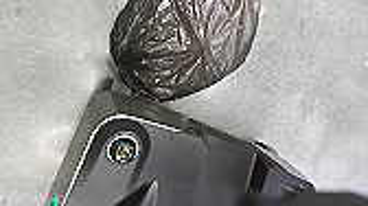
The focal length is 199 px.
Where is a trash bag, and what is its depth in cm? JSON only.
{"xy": [183, 47], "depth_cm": 42.4}
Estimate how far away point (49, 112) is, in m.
0.562
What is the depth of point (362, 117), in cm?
109.7
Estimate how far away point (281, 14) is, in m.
0.755
